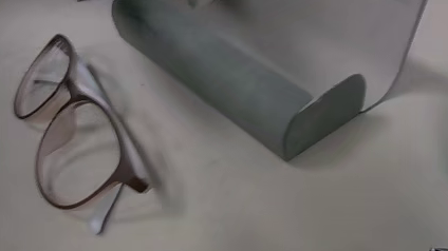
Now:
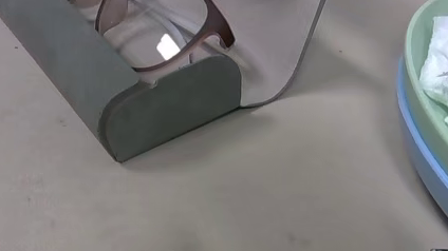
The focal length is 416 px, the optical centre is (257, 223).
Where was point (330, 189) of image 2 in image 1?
[394, 208]
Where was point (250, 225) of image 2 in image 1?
[326, 236]
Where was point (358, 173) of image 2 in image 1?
[421, 194]
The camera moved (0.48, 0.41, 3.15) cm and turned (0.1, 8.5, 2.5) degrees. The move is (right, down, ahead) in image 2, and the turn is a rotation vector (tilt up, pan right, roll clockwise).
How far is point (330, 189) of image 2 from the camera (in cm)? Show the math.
Same point in image 1: (394, 208)
Lens distortion: small
Corrected for the turn = (394, 208) rotated by (-0.1, -8.5, -2.5) degrees = (328, 205)
Shift in y = 205 - 189 = 16 px
Pixels from centre = 205 - 223 = -18 px
Depth = (focal length * move down - pixels from centre * move ahead) / shift = (416 * 0.41 - (-18) * 3.15) / 16 = (170.56 - (-56.7)) / 16 = 227.26 / 16 = 14.2 cm
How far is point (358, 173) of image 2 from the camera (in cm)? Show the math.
Same point in image 1: (421, 194)
Lens distortion: small
Corrected for the turn = (421, 194) rotated by (-0.1, -8.5, -2.5) degrees = (352, 191)
Shift in y = 191 - 173 = 18 px
Pixels from centre = 191 - 223 = -32 px
Depth = (focal length * move down - pixels from centre * move ahead) / shift = (416 * 0.41 - (-32) * 3.15) / 18 = (170.56 - (-100.8)) / 18 = 271.36 / 18 = 15.1 cm
